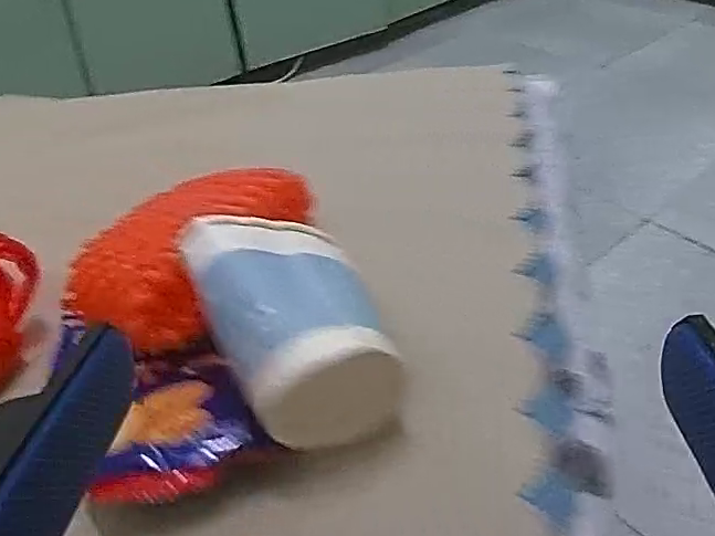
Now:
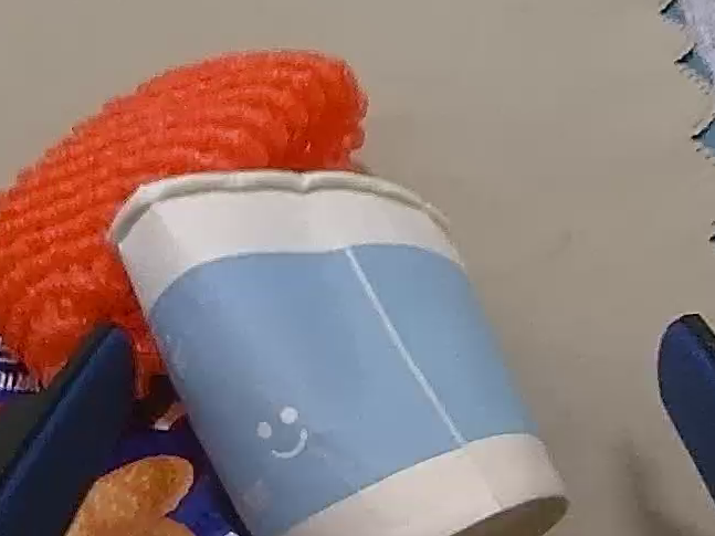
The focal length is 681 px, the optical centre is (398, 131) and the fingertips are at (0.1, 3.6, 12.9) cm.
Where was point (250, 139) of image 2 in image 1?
[247, 212]
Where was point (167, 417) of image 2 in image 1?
[188, 364]
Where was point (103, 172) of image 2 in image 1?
[160, 226]
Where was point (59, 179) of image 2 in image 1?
[131, 231]
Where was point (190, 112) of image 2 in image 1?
[210, 198]
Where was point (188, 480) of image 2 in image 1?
[201, 390]
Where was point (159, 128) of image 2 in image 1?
[194, 205]
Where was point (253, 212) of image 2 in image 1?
[252, 233]
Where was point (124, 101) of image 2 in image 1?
[164, 194]
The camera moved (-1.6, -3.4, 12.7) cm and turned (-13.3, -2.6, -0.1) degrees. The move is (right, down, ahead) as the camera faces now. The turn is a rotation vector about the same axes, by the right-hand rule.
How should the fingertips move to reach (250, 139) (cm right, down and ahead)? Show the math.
Match in image 1: (247, 212)
Lens distortion: small
Corrected for the turn = (247, 212) rotated by (13.3, 2.6, 0.1) degrees = (279, 53)
Shift in y = 53 - 139 = -86 px
Pixels from centre = 53 - 131 = -78 px
Depth = (focal length · move down - pixels from centre · move ahead) / shift = (681 · (-3.4) - (-78) · 12.7) / (-86) = (-2315.4 - (-990.6)) / (-86) = -1324.8 / (-86) = 15.4 cm
Right of the camera = (x - centre x) · depth / focal length = (250 - 398) · 15.4 / 681 = -3.3 cm
Down from the camera = (y - centre y) · depth / focal length = (139 - 131) · 15.4 / 681 = 0.2 cm
Offset = (right, down, depth) - fingertips = (-3.3, 0.2, 15.4) - (0.1, 3.6, 12.9) = (-3.4, -3.4, 2.5) cm
Between the fingers? no
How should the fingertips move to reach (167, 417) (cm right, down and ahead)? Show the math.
Match in image 1: (188, 364)
Lens distortion: large, but it mostly cancels out here
Corrected for the turn = (188, 364) rotated by (13.3, 2.6, 0.1) degrees = (231, 196)
Shift in y = 196 - 417 = -221 px
Pixels from centre = 196 - 131 = 65 px
Depth = (focal length · move down - pixels from centre · move ahead) / shift = (681 · (-3.4) - 65 · 12.7) / (-221) = (-2315.4 - 825.5) / (-221) = -3140.9 / (-221) = 14.2 cm
Right of the camera ≈ -5.4 cm
Down from the camera ≈ 6.7 cm
Offset = (right, down, depth) - fingertips = (-5.4, 6.7, 14.2) - (0.1, 3.6, 12.9) = (-5.5, 3.1, 1.3) cm
Between the fingers? no
